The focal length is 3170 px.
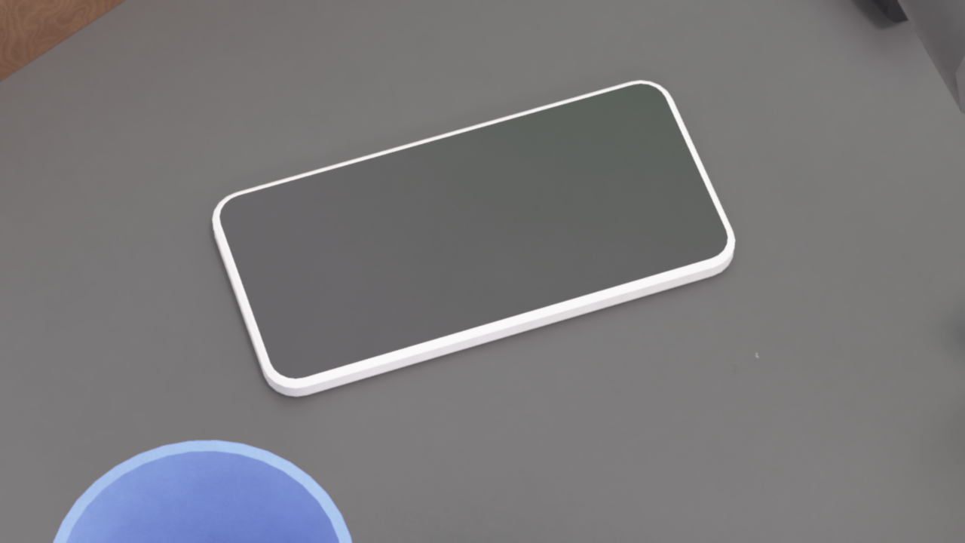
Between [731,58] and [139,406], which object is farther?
[731,58]

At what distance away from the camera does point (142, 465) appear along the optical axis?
2.628ft

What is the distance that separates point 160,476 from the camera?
2.649 feet

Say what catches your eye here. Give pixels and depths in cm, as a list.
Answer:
- phone [470, 237]: 94.8 cm

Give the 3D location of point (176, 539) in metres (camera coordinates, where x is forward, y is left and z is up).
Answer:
(0.831, 0.080, -0.070)

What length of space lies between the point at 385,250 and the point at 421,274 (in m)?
0.01

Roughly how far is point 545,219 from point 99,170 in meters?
0.14

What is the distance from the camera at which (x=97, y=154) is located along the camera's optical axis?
3.188 feet

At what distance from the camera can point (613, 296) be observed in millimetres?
939

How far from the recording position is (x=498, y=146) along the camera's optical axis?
3.165ft

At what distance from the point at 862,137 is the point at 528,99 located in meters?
0.10

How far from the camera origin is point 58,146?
3.193 feet

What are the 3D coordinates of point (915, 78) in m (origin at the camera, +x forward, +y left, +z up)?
(0.989, -0.135, 0.060)

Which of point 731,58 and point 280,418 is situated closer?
point 280,418

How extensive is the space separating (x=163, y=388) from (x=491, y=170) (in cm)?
12.0

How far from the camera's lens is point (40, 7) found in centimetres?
107.9

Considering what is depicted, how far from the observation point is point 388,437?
3.021 ft
